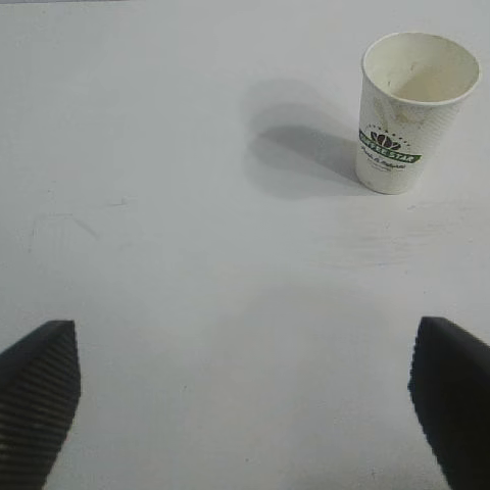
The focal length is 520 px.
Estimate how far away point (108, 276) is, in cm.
41.8
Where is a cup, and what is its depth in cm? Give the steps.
Pixel: (420, 76)
Opposite edges: (356, 171), (440, 37)
Span in the image = √((440 - 356)² + (171 - 37)²) = 158 px
Real span ≈ 12.5 cm
Depth = focal length × real span / span in the image = 520 × 12.5 / 158 = 41.1 cm
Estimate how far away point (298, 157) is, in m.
0.495
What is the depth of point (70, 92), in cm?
54.7
